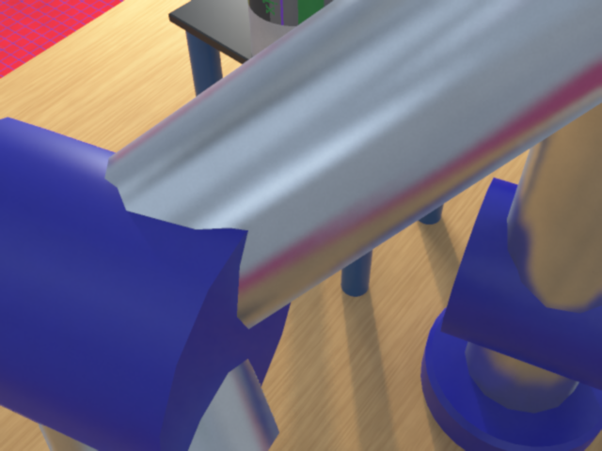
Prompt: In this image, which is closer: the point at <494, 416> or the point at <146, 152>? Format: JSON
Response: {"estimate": "point at <146, 152>"}

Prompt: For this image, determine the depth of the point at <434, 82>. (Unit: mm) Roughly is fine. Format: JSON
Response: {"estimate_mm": 205}

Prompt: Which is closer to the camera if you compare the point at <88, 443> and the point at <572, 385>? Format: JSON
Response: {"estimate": "point at <88, 443>"}

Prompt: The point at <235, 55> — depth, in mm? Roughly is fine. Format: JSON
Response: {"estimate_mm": 482}

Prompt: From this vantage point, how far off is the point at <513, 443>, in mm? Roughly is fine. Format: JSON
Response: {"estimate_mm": 462}

